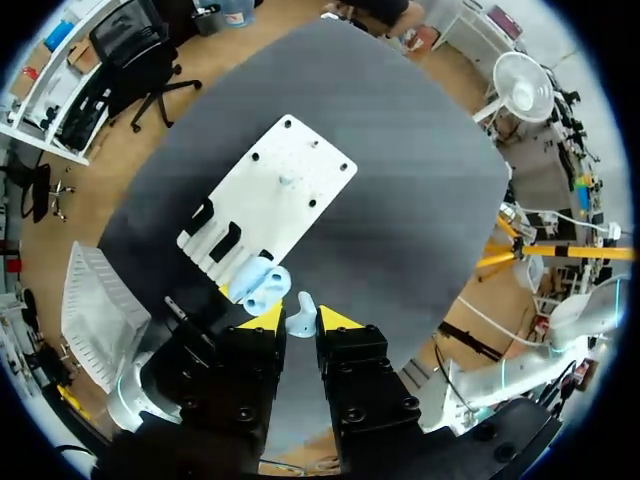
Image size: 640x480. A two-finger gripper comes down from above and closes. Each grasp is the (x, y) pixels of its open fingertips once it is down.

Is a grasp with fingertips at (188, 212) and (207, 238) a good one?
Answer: Yes

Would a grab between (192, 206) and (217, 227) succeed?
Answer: Yes

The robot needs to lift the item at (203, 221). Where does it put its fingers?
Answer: [[195, 209], [211, 227]]

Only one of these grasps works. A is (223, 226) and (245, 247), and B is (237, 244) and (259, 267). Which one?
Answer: A

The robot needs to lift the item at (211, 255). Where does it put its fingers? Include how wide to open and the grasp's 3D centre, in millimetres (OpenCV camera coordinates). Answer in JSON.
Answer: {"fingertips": [[219, 234], [239, 252]], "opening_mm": 44, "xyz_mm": [-122, 16, 310]}

